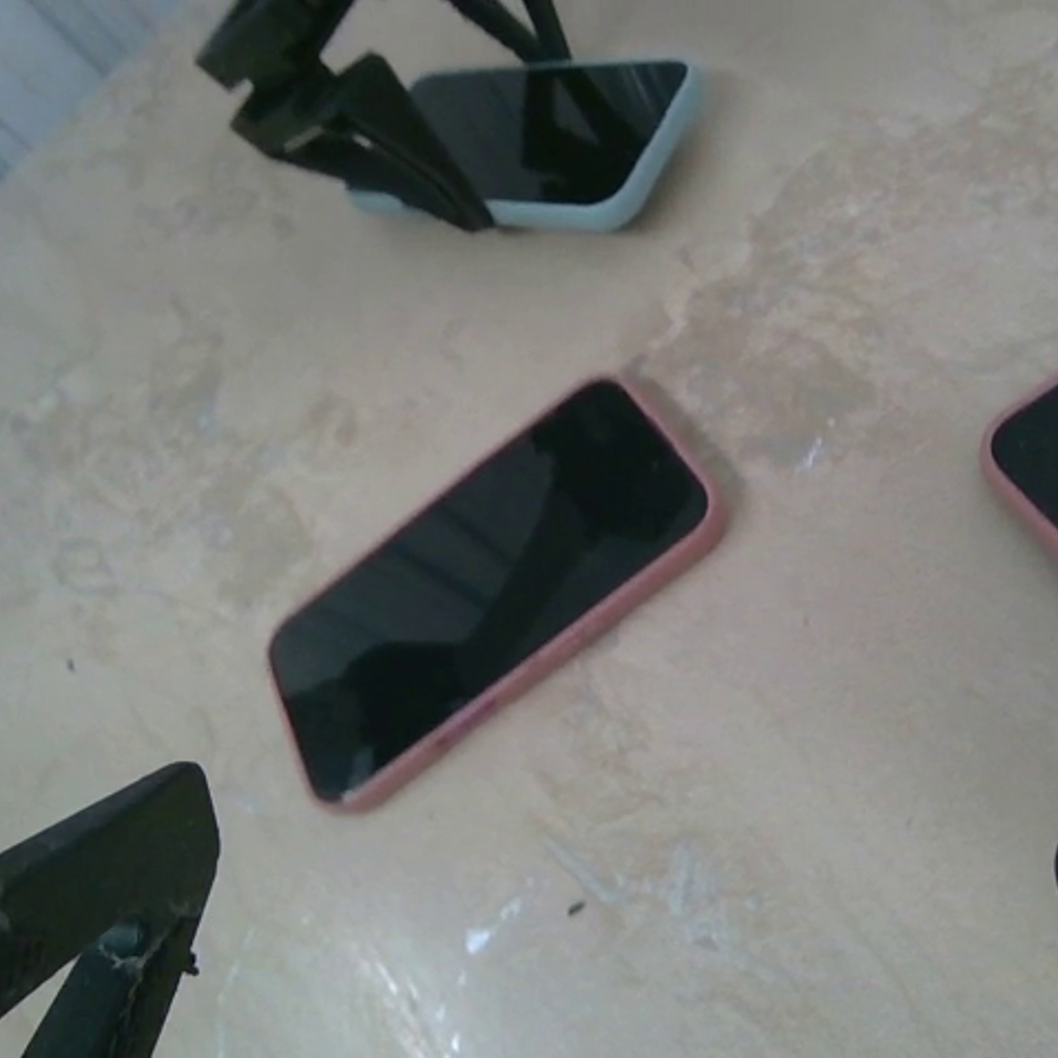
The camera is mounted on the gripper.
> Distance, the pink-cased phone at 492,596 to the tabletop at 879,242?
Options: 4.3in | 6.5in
6.5in
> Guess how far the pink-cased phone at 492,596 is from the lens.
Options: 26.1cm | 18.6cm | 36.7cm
26.1cm
